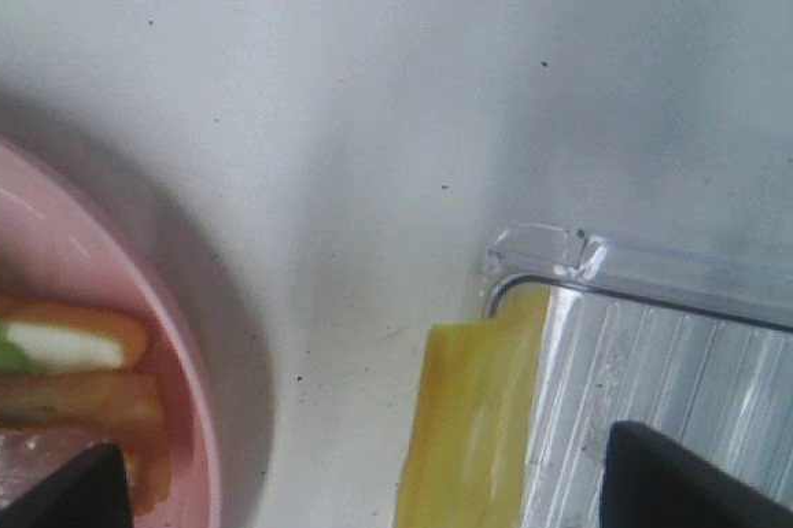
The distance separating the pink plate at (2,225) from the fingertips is 14.1 cm.
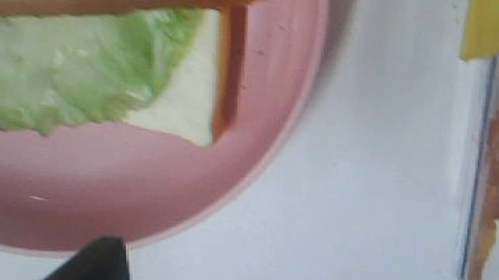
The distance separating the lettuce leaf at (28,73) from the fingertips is 16.3 cm.
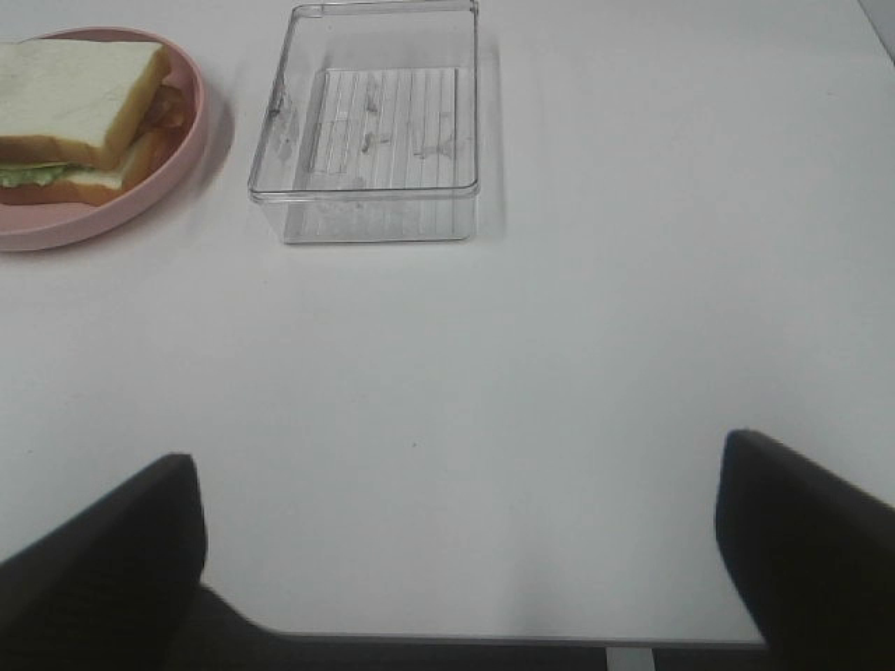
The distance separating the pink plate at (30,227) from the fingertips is 42.8 cm.
